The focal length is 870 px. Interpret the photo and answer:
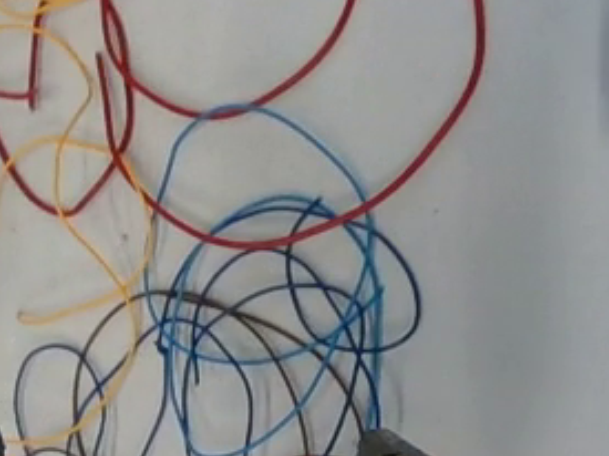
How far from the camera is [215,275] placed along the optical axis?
38.4 centimetres

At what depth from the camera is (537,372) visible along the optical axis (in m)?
0.33

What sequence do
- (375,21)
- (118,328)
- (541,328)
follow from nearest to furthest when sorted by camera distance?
1. (541,328)
2. (375,21)
3. (118,328)

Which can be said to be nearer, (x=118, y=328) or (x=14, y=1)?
(x=118, y=328)

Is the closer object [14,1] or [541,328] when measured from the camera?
[541,328]

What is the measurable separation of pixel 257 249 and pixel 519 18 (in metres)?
0.13

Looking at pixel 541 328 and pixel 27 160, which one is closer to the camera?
pixel 541 328

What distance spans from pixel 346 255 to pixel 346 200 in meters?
0.02

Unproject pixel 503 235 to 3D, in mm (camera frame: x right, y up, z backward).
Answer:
(73, -4, -339)

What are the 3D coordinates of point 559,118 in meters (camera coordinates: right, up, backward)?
(0.091, 0.038, -0.337)

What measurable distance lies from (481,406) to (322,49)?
0.521 feet

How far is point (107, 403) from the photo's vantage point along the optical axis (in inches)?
15.74

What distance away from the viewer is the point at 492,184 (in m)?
0.34

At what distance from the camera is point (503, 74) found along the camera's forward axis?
1.140 feet

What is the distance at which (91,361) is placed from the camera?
40.6cm

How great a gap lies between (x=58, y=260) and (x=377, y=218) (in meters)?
0.16

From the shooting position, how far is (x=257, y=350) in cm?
37.2

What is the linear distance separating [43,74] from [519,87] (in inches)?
9.07

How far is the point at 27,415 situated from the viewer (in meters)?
0.42

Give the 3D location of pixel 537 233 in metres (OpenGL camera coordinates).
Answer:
(0.084, -0.003, -0.335)

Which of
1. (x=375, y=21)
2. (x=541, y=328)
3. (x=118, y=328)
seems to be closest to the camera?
(x=541, y=328)

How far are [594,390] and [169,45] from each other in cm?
23.5

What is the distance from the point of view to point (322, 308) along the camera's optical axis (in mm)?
364
